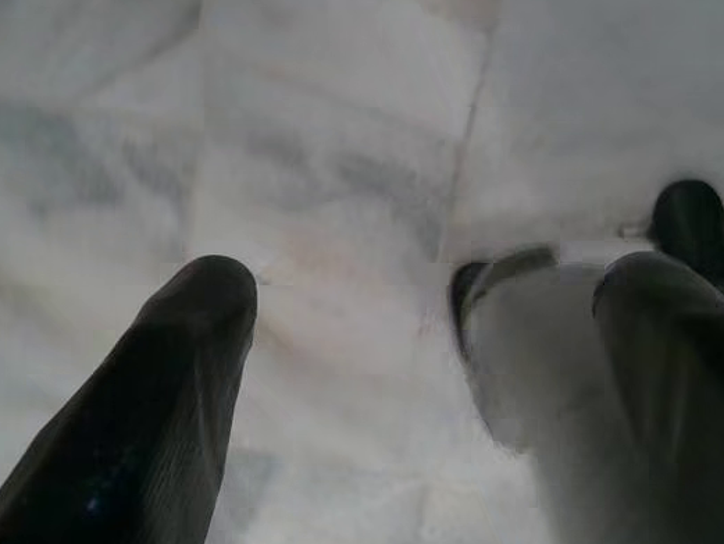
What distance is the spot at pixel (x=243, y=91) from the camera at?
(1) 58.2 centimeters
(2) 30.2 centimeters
1
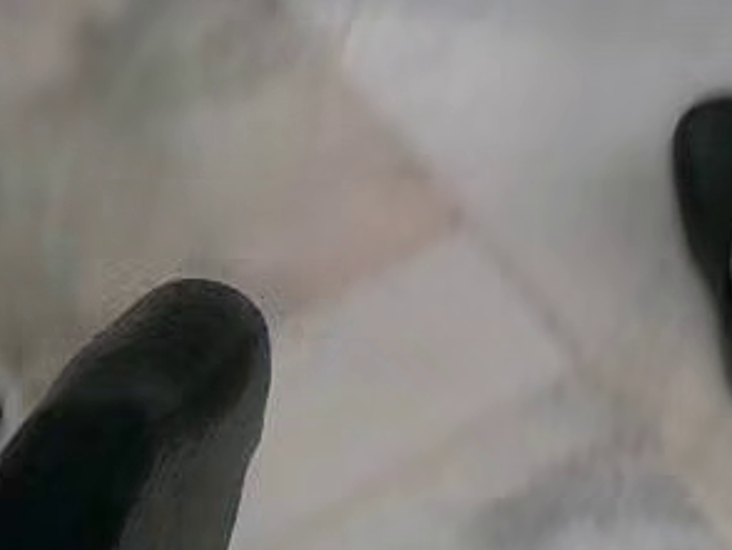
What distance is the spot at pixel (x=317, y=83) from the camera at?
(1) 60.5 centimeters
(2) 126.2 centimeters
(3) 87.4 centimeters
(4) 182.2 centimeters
1
